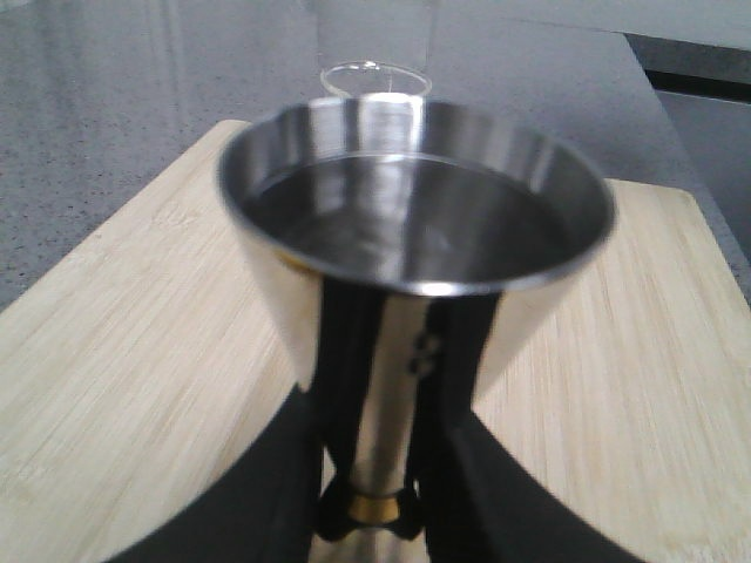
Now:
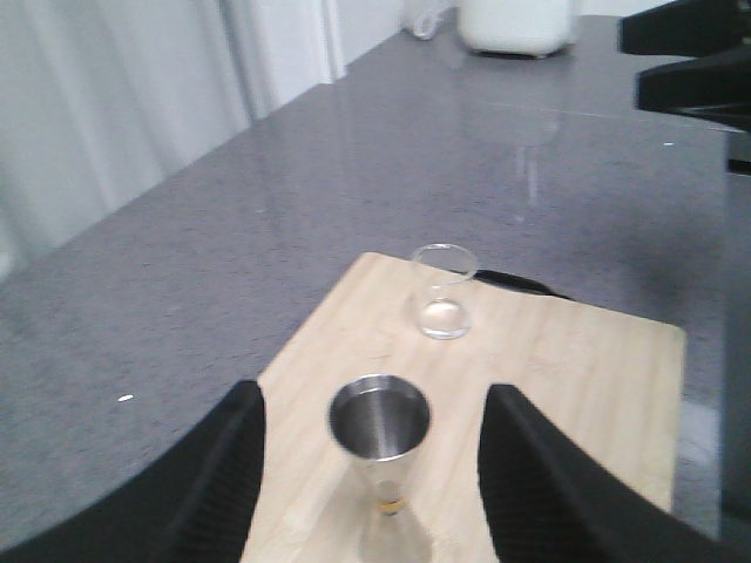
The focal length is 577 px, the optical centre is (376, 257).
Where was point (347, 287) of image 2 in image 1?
[193, 162]
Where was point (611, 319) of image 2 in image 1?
hidden
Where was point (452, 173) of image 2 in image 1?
[325, 55]
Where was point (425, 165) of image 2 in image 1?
[287, 48]
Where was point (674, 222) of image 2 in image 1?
[605, 102]
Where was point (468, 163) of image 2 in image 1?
[344, 48]
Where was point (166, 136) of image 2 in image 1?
out of view
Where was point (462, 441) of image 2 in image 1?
hidden
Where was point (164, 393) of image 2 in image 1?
out of view
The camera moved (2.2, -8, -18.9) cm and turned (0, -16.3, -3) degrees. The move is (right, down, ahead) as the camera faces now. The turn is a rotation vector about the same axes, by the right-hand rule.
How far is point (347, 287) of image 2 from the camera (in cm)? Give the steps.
Match in image 1: (193, 162)
Lens distortion: small
Without the rotation = (193, 162) rotated by (0, 16.3, 3) degrees = (368, 161)
Disparity in y = 161 - 287 = -126 px
Pixels from centre = 161 - 257 = -96 px
Depth = (focal length * move down - pixels from centre * move ahead) / disparity = (577 * (-8) - (-96) * (-18.9)) / (-126) = (-4616 - 1814.4) / (-126) = -6430.4 / (-126) = 51.0 cm
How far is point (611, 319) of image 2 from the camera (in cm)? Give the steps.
Match in image 1: hidden, so can't triangulate
Estimated depth: about 46.3 cm
